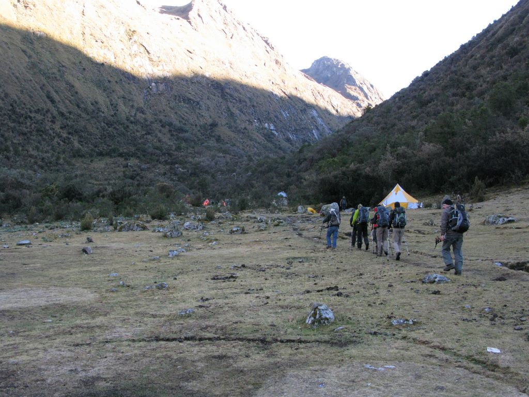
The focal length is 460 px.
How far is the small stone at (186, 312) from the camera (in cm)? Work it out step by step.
Edge pixels: (178, 314), (194, 310)
Actual span ≈ 22.8 cm
Span in pixels = sqrt((194 - 178)^2 + (314 - 310)^2) = 16 px
Distance from the camera = focal length * actual span / span in pixels = 460 * 22.8 / 16 = 655.5 cm
